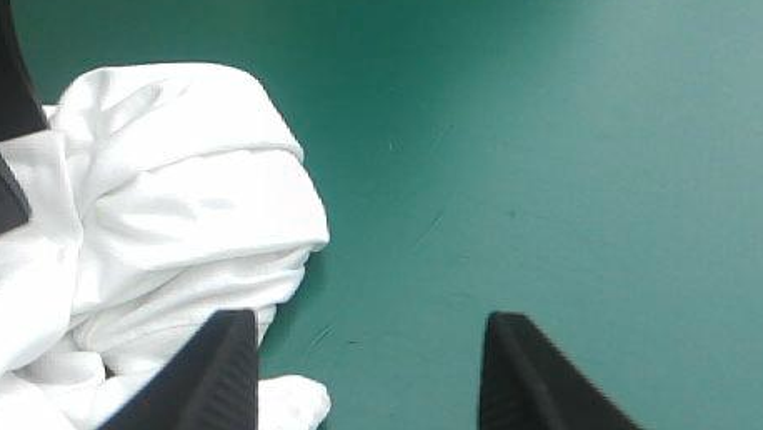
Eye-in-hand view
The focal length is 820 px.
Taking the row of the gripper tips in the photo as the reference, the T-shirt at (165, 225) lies above it.
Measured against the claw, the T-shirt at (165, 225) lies left.
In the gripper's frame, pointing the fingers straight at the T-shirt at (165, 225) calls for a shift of 80 millimeters to the left and 71 millimeters down.
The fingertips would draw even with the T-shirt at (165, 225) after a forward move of 196 millimeters.
